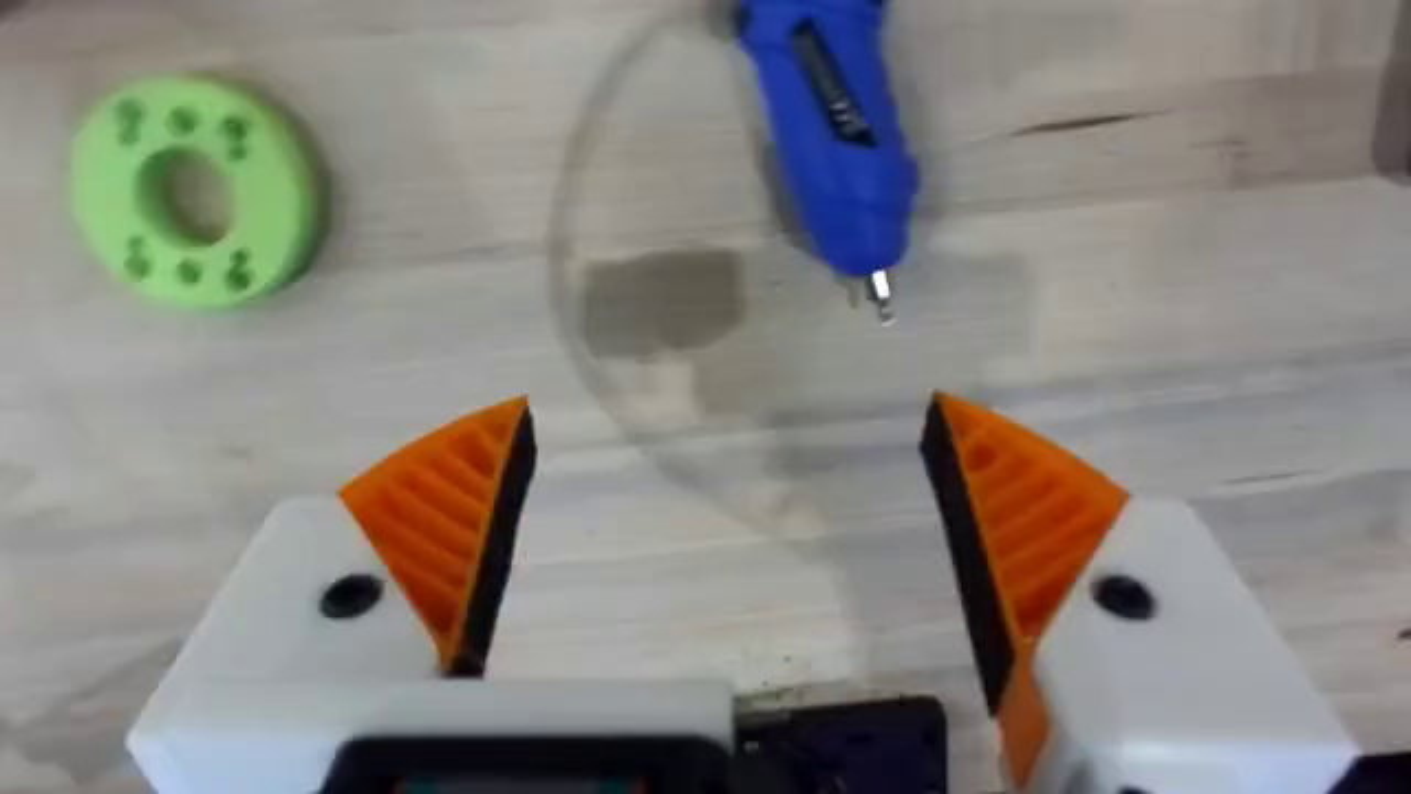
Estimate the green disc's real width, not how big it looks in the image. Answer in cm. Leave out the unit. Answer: 9.0
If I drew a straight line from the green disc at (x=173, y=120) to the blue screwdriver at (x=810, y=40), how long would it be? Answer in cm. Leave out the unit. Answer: 24.0
